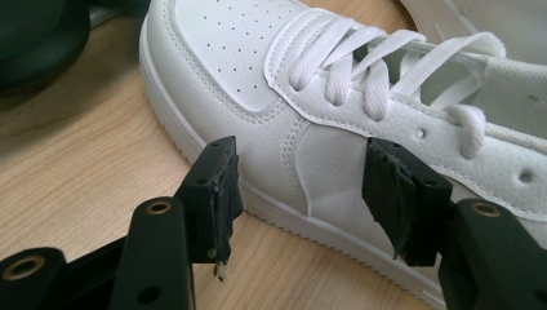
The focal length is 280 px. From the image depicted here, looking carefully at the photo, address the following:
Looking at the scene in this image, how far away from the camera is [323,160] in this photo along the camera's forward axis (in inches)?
4.57

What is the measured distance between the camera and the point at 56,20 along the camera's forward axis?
0.129 metres

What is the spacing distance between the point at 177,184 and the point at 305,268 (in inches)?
3.27

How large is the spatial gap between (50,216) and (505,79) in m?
0.204

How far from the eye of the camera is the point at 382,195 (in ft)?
0.281

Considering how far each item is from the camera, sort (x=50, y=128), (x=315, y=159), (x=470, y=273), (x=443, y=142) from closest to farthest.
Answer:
(x=470, y=273), (x=443, y=142), (x=315, y=159), (x=50, y=128)

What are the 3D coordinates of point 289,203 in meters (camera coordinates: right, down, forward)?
(0.007, 0.022, 0.130)

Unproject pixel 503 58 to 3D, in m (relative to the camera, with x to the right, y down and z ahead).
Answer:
(0.087, -0.037, 0.105)

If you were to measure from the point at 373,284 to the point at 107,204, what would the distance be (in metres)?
0.150

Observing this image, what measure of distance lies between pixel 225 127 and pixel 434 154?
0.082 metres

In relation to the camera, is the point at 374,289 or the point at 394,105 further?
the point at 374,289

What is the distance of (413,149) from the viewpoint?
0.100 m

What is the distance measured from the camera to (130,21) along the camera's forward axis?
0.182 meters

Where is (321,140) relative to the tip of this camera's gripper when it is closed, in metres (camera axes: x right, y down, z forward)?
(0.010, -0.008, 0.002)

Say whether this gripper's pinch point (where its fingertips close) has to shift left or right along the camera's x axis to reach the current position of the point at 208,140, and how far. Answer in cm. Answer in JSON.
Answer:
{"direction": "left", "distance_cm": 3.9}

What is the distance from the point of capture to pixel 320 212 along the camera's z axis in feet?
0.418

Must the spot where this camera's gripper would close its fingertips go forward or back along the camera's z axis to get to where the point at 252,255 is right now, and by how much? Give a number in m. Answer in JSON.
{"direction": "forward", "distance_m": 0.037}

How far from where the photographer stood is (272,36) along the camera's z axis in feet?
0.406

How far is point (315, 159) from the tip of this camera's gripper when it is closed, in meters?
0.009

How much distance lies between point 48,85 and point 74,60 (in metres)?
0.031

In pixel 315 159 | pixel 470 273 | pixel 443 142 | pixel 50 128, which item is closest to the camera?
pixel 470 273

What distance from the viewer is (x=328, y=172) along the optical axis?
11.7 centimetres

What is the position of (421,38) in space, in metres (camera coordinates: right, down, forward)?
(0.061, -0.048, 0.114)

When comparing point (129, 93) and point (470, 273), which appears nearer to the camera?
point (470, 273)

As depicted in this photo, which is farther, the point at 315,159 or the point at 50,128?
the point at 50,128

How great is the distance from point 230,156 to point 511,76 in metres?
0.110

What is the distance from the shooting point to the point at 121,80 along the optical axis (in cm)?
16.5
